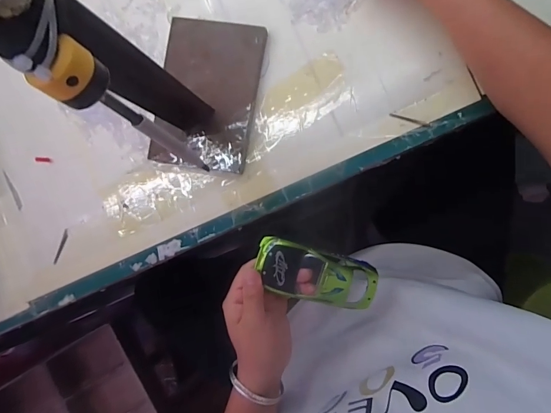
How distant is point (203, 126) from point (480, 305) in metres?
0.32

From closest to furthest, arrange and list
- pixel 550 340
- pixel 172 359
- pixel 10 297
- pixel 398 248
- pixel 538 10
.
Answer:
pixel 550 340 → pixel 538 10 → pixel 10 297 → pixel 398 248 → pixel 172 359

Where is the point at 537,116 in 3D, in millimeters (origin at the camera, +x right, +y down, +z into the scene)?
(214, -74, 276)

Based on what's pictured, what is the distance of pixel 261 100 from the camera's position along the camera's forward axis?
372mm

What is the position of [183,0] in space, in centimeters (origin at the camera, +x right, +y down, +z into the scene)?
(-9.5, -21.6, 39.2)

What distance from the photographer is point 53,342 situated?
1126 millimetres

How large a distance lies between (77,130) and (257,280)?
25.2 centimetres

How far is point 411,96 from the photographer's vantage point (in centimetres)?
34.4

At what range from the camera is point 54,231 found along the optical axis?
41.6 cm

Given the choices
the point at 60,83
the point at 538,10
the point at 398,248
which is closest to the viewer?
the point at 60,83

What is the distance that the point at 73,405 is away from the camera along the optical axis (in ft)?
2.27

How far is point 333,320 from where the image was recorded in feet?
1.57

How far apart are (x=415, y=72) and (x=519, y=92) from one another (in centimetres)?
9.7

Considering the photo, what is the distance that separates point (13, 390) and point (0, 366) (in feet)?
2.32

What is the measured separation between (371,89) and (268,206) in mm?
157

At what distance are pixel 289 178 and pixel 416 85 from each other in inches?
6.10

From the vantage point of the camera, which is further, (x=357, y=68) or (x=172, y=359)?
(x=172, y=359)

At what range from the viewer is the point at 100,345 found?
68.4 centimetres

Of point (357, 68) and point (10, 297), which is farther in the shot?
point (10, 297)

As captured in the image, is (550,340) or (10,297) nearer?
(550,340)

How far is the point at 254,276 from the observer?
0.34m

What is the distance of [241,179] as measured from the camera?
37.7cm

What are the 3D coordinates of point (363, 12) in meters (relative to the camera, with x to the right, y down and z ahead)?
(0.088, -0.193, 0.354)
